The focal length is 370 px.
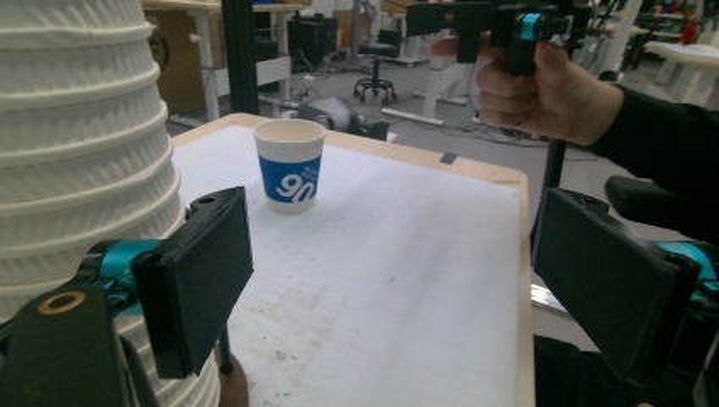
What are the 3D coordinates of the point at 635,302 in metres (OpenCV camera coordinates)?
(0.048, 0.017, 0.063)

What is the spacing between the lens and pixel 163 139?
139 mm

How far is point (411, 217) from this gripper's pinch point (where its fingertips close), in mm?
334

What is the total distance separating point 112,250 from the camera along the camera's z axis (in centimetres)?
8.0

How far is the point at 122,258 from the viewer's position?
0.255 feet

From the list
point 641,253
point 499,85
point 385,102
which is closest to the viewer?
point 641,253

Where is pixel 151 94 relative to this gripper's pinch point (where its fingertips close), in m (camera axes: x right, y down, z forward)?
(-0.082, -0.046, 0.014)

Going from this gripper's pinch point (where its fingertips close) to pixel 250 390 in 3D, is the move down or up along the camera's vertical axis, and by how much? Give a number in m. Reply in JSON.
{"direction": "down", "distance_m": 0.117}

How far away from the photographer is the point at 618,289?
0.067 metres

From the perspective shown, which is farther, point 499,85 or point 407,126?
point 407,126

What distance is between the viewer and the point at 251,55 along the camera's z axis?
138.3cm

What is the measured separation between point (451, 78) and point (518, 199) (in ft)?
9.427

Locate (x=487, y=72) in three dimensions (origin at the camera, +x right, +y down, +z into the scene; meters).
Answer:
(0.112, -0.116, 0.323)

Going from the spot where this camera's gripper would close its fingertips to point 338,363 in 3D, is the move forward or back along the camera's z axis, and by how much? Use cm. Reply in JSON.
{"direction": "forward", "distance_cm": 15.2}

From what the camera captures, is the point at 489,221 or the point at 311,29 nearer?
the point at 489,221

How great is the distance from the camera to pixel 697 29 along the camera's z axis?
304.7 cm

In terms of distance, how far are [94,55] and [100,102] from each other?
0.51 inches

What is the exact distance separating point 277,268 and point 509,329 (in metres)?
0.211

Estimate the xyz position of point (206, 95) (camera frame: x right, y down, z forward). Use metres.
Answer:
(-0.933, -0.653, 2.226)

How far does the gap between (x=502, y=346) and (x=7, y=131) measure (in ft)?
1.020

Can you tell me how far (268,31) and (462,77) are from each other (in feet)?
5.765

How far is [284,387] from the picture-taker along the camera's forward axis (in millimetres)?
246

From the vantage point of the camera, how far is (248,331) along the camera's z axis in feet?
0.930

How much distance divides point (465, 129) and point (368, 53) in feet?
3.612

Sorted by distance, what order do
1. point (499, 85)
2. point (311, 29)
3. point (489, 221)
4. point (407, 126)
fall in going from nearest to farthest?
1. point (499, 85)
2. point (489, 221)
3. point (407, 126)
4. point (311, 29)

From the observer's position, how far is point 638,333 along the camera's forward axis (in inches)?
2.44

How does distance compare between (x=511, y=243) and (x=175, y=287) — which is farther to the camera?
(x=511, y=243)
